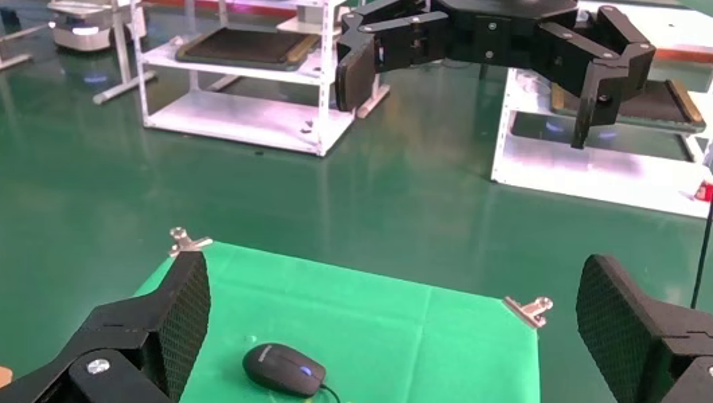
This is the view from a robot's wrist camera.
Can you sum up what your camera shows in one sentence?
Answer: A black computer mouse sits on a bright green cloth in front of me, with black gripper parts around it and white shelving units on a green floor beyond.
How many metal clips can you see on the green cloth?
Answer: Two clips
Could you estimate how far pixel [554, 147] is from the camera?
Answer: Roughly 2.82m
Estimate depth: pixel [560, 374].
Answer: Roughly 1.63m
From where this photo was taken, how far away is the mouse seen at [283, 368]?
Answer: Roughly 0.69m
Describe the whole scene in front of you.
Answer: Below me is a bright green cloth held by metal clips at its far corners, with a black wired mouse lying on it. Two dark gripper fingers show at the lower left and right, and another black jointed gripper reaches in from the top. Behind them, white shelving units stand on a shiny dark green floor.
